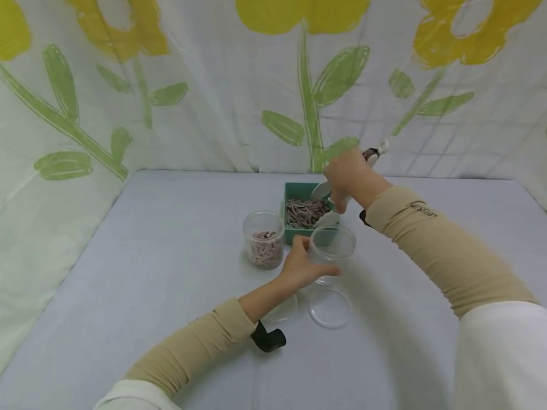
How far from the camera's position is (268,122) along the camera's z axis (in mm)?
592

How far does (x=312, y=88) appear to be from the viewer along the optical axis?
561 millimetres

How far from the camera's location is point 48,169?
1.552 feet

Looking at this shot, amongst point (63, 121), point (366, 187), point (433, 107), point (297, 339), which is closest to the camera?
point (366, 187)

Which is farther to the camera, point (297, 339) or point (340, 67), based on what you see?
point (340, 67)

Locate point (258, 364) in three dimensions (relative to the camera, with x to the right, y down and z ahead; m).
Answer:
(-0.024, 0.274, 0.416)

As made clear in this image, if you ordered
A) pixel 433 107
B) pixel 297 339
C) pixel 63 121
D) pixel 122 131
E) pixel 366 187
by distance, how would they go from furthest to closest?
pixel 122 131 > pixel 433 107 > pixel 63 121 > pixel 297 339 > pixel 366 187

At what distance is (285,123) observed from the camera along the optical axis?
0.592 metres

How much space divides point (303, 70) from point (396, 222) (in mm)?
366

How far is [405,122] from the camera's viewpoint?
0.585 meters

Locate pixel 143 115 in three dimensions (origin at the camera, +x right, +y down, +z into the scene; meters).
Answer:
(-0.288, -0.221, 0.587)

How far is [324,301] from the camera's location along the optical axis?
0.476m

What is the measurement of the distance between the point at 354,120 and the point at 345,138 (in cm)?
4.9

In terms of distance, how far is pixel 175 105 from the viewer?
1.863ft

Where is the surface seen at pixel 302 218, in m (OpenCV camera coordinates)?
(0.064, 0.033, 0.591)

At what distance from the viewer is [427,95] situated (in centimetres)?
53.6

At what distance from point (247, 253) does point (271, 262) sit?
0.050 meters

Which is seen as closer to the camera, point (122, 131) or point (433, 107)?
point (433, 107)

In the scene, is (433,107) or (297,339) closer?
(297,339)

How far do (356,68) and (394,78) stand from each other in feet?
0.250

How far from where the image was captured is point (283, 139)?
2.056 feet

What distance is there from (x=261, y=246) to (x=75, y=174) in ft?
1.356

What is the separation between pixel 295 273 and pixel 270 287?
0.043 metres
